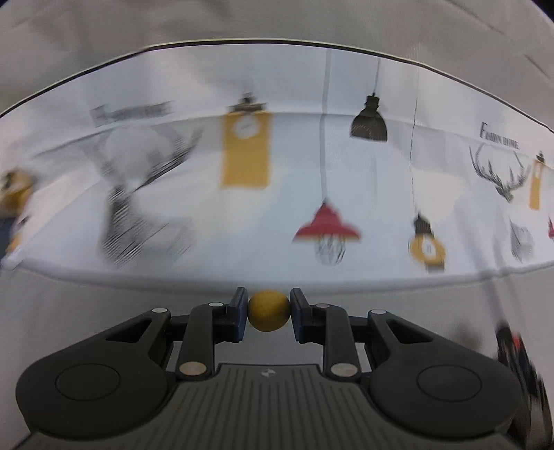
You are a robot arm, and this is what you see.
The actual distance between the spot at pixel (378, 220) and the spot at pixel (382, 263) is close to 0.058 m.
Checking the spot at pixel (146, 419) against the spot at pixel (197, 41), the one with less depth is the spot at pixel (146, 419).
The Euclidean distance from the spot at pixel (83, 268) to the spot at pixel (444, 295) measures 0.436 m.
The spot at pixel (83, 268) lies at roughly 0.247 m from the camera.
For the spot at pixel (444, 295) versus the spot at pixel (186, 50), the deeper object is the spot at pixel (444, 295).
